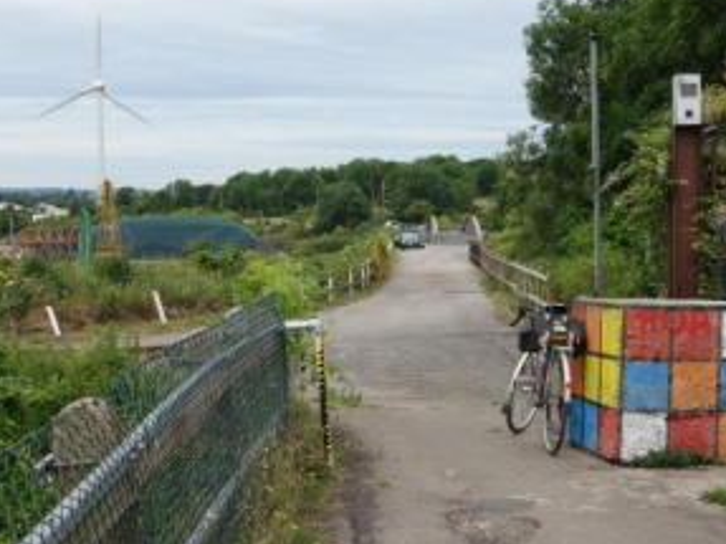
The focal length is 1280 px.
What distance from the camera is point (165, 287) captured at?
113 ft

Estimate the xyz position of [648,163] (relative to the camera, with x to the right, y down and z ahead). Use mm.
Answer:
(3223, -1225, 14262)

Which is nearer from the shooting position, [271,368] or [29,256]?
[271,368]

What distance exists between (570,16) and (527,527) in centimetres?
3507

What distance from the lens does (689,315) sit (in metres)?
9.35

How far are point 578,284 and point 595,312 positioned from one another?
16.4 meters

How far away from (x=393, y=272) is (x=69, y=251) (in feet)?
45.2

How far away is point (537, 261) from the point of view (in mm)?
37853

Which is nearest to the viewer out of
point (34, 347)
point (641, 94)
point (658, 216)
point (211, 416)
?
point (211, 416)

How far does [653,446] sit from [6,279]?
2470 cm

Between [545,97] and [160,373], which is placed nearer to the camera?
[160,373]

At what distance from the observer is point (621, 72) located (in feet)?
89.9

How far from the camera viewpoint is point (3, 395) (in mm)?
10897

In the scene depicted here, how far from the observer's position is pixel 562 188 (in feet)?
133

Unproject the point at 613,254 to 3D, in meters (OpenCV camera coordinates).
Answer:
(5.16, -0.36, 26.14)

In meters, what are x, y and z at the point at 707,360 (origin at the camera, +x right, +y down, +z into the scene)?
(2.55, 0.66, 9.39)

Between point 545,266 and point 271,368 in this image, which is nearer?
point 271,368

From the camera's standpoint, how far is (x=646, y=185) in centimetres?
1436

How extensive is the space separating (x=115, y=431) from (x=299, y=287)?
406 inches

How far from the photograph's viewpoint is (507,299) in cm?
3327

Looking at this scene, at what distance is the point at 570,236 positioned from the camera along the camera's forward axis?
3625 centimetres

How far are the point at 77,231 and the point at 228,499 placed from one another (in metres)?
58.1

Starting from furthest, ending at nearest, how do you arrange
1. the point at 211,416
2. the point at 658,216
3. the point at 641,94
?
the point at 641,94
the point at 658,216
the point at 211,416
